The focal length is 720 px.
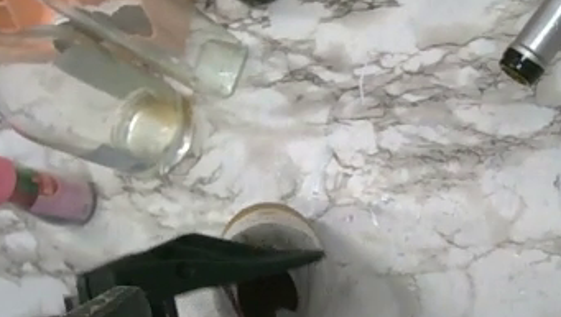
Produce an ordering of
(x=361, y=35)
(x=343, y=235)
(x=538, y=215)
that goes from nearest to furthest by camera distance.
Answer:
(x=538, y=215), (x=343, y=235), (x=361, y=35)

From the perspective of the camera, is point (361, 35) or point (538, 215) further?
point (361, 35)

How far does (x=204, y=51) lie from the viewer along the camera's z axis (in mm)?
659

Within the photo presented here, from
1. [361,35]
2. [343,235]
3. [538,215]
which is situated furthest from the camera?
[361,35]

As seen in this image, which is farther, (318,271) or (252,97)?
(252,97)

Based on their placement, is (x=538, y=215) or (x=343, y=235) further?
(x=343, y=235)

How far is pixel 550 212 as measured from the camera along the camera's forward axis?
19.17 inches

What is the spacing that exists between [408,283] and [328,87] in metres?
0.18

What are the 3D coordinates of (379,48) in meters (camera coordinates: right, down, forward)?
(0.082, -0.090, 0.589)

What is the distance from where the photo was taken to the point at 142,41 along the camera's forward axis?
1.951 ft

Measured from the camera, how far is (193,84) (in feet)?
2.15

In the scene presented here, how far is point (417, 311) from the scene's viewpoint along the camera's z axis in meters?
0.52

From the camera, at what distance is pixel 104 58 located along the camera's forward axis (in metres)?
0.58

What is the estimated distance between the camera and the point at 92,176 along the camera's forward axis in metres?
0.70

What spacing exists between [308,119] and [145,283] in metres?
0.31

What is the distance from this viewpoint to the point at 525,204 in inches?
19.57

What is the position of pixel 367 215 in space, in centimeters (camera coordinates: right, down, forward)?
(6.9, 4.5, 55.6)

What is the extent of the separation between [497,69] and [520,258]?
5.78 inches

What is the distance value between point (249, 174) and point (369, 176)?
0.11m

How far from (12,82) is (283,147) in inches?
8.21

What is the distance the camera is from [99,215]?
0.69m

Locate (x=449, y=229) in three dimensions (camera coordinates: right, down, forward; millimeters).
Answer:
(127, 52, 520)

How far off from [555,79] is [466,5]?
9.7 centimetres
